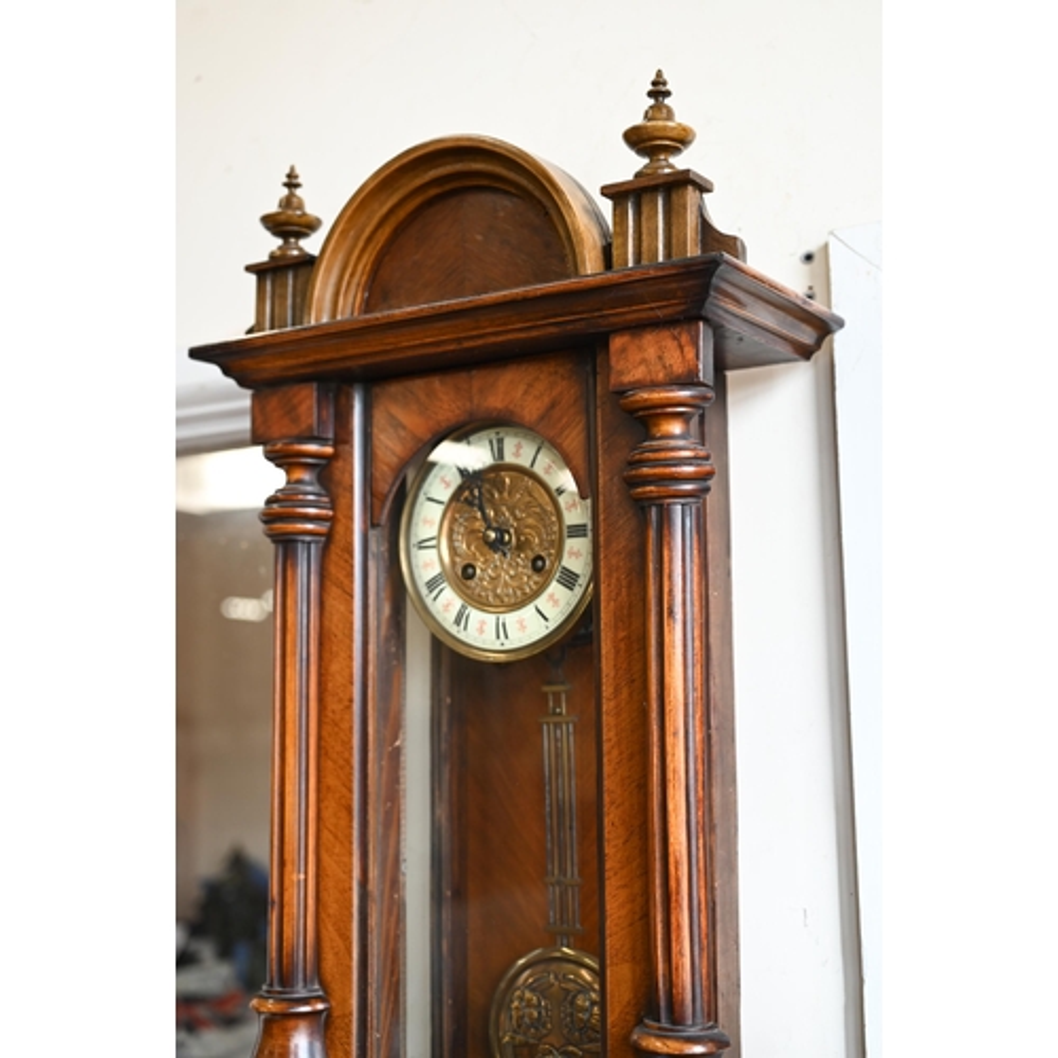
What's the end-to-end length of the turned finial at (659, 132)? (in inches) around 2.7 inches
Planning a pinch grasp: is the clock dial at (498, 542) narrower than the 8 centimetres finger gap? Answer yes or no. no
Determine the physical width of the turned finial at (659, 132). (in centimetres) around 4.5 centimetres
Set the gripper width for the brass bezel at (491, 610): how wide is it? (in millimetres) around 171 millimetres
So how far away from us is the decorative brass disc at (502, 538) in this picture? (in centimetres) around 154.5 centimetres
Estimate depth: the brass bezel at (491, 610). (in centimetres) around 154.8 centimetres
